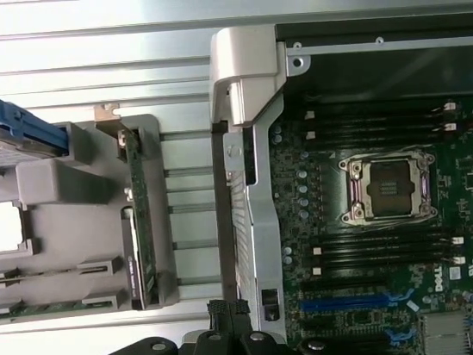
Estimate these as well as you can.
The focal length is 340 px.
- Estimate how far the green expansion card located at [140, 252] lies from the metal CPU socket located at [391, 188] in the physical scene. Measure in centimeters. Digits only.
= 26
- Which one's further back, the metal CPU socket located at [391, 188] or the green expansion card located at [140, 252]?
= metal CPU socket
